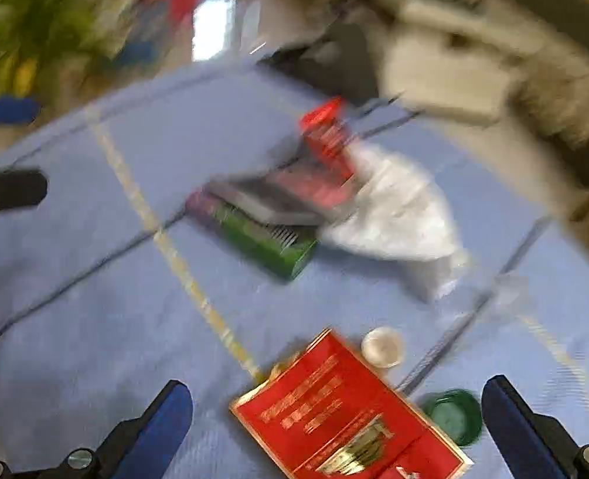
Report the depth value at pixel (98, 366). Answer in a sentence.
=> The camera is separated from pixel (98, 366) by 6.0 inches.
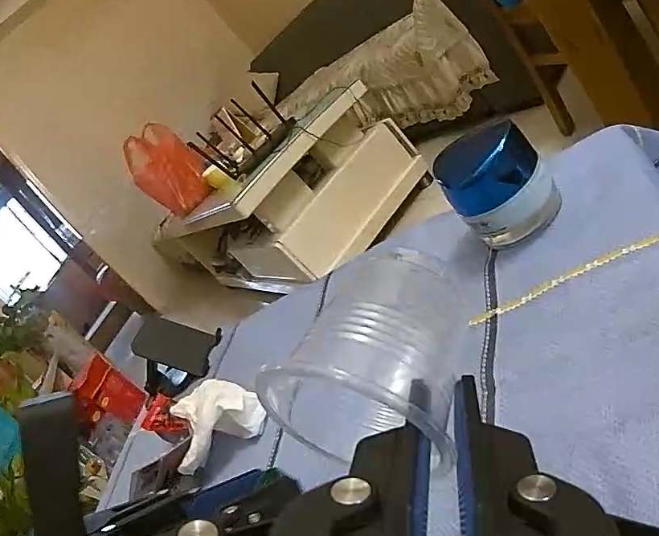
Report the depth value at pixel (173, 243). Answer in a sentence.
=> The camera is separated from pixel (173, 243) by 115.7 inches.
